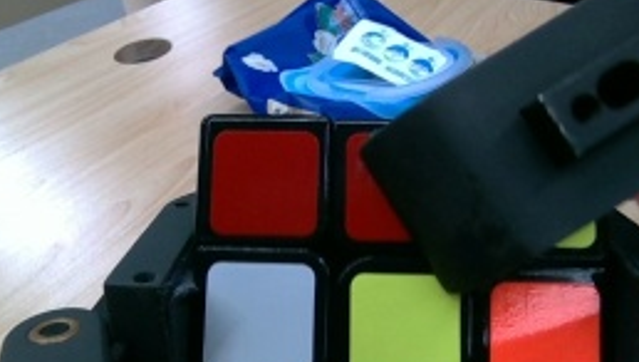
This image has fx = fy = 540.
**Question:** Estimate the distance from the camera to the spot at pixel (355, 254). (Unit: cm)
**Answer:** 7.5

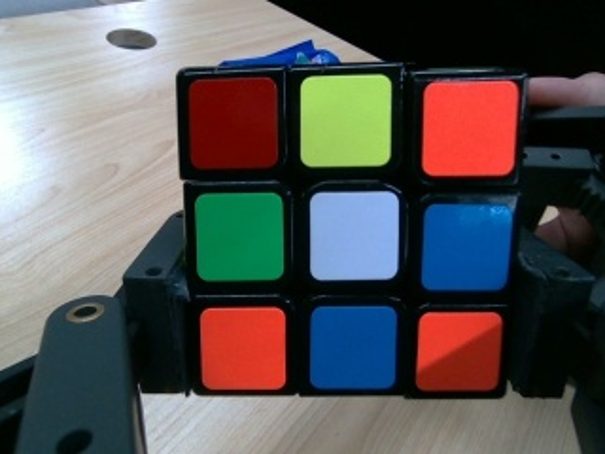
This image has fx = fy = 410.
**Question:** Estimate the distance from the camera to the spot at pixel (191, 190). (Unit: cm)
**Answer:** 7.5

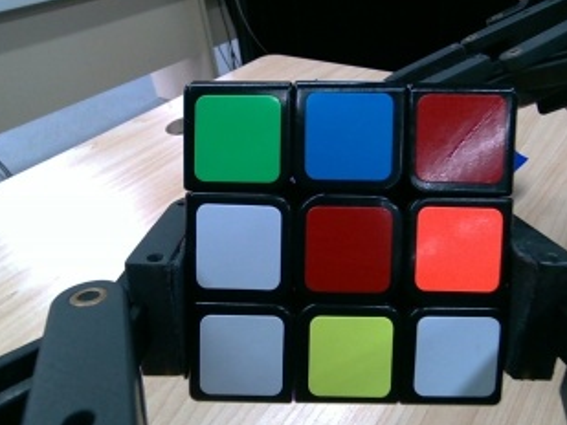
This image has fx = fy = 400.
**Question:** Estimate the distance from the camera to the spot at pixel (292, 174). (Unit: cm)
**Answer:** 7.6

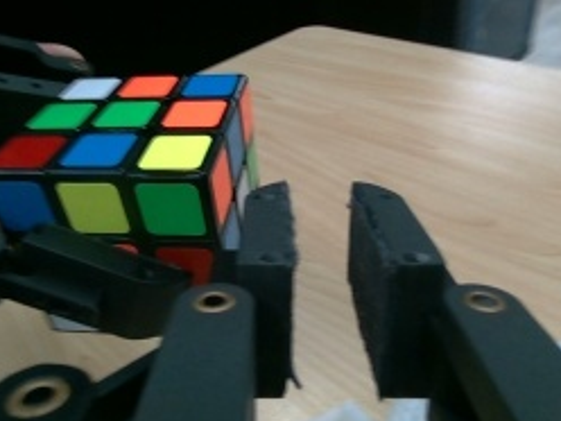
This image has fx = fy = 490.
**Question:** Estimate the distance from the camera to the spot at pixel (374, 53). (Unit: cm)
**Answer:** 54.8

